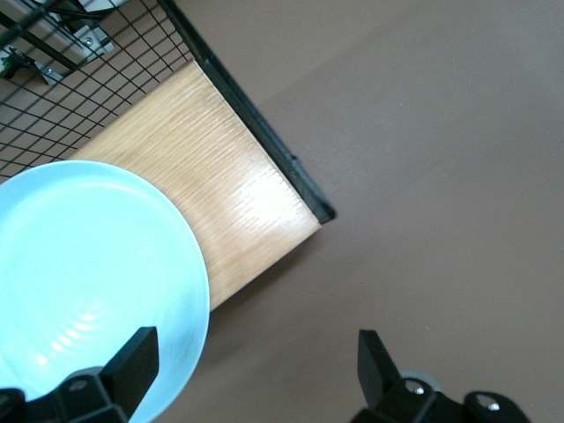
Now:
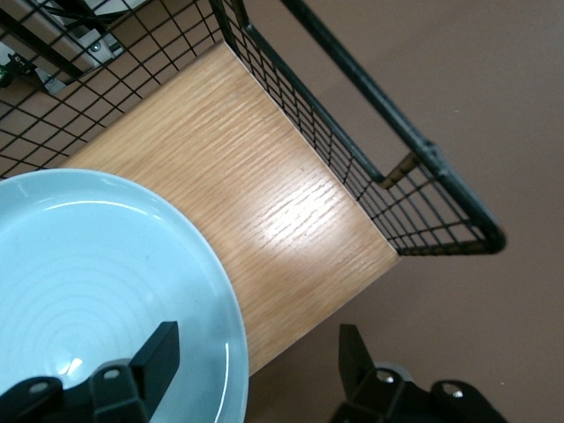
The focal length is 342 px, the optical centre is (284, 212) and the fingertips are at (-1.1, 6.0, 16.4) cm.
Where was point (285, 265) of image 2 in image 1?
[238, 230]
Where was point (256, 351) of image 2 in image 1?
[218, 291]
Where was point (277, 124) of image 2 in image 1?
[233, 126]
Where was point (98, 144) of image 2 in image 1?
[98, 139]
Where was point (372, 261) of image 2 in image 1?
[301, 227]
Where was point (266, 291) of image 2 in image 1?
[225, 249]
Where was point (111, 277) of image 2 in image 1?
[114, 241]
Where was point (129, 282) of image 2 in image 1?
[127, 245]
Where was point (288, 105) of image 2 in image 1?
[241, 112]
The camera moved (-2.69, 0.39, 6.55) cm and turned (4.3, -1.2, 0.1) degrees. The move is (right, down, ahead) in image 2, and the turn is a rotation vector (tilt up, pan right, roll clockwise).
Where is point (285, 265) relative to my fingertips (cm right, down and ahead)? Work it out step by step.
Same point in image 1: (238, 230)
Lens distortion: small
With the camera's turn undone = (238, 230) rotated by (-4.3, 1.2, -0.1) degrees = (245, 256)
Shift in x = 245 - 285 = -40 px
Pixels from centre = 245 - 284 = -39 px
Depth = (focal length * move right - pixels from centre * move ahead) / shift = (342 * (-2.69) - (-39) * 6.55) / (-40) = (-919.98 - (-255.45)) / (-40) = -664.53 / (-40) = 16.6 cm
Right of the camera = (x - centre x) * depth / focal length = (285 - 284) * 16.6 / 342 = 0.0 cm
Down from the camera = (y - centre y) * depth / focal length = (265 - 212) * 16.6 / 342 = 2.6 cm
From the fingertips = (right, down, depth) - fingertips = (0.0, 2.6, 16.6) - (-1.1, 6.0, 16.4) = (1.1, -3.4, 0.2) cm
Would the fingertips close on that exact spot? no
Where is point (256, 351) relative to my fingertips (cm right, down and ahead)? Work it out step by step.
Same point in image 1: (218, 291)
Lens distortion: small
With the camera's turn undone = (218, 291) rotated by (-4.3, 1.2, -0.1) degrees = (224, 318)
Shift in y = 318 - 351 = -33 px
Pixels from centre = 318 - 212 = 106 px
Depth = (focal length * move down - pixels from centre * move ahead) / shift = (342 * 0.39 - 106 * 6.55) / (-33) = (133.38 - 694.3) / (-33) = -560.92 / (-33) = 17.0 cm
Right of the camera = (x - centre x) * depth / focal length = (256 - 284) * 17.0 / 342 = -1.4 cm
Down from the camera = (y - centre y) * depth / focal length = (351 - 212) * 17.0 / 342 = 6.9 cm
From the fingertips = (right, down, depth) - fingertips = (-1.4, 6.9, 17.0) - (-1.1, 6.0, 16.4) = (-0.3, 0.9, 0.6) cm
Would the fingertips close on that exact spot? maybe
